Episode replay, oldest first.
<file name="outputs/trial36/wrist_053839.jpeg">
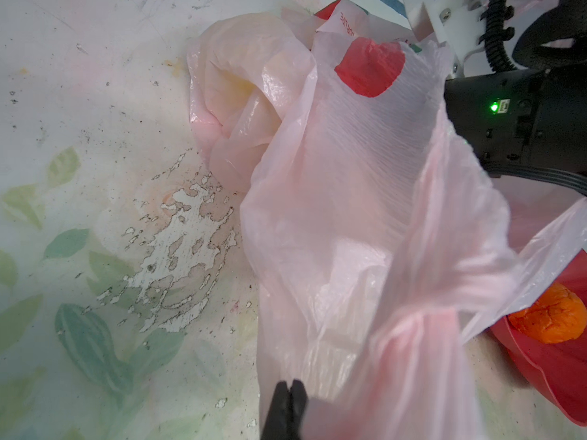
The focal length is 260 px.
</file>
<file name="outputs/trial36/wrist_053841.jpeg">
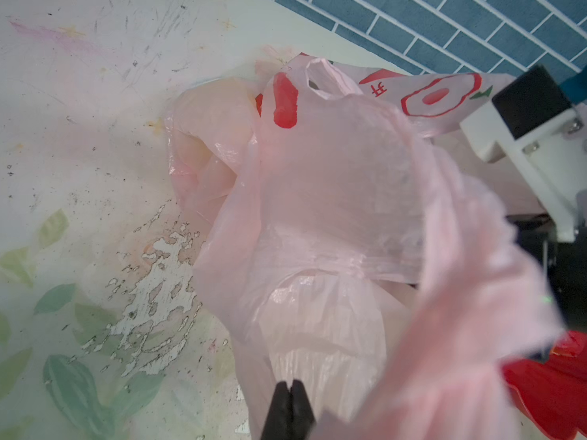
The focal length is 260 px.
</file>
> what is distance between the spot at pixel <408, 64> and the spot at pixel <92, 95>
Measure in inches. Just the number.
23.7
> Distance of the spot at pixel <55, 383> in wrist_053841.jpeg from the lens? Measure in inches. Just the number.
6.7
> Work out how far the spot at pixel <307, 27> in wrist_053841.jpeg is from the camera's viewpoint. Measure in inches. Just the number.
19.7
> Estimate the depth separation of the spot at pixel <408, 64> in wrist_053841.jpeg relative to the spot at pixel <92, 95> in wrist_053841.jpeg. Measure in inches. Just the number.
13.2
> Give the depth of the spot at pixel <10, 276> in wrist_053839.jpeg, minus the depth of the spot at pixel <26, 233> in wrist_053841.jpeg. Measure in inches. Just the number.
-1.8
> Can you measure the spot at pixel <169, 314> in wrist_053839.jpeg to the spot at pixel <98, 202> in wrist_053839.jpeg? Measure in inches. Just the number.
3.6
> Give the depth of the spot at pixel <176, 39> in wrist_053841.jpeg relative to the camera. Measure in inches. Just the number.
14.1
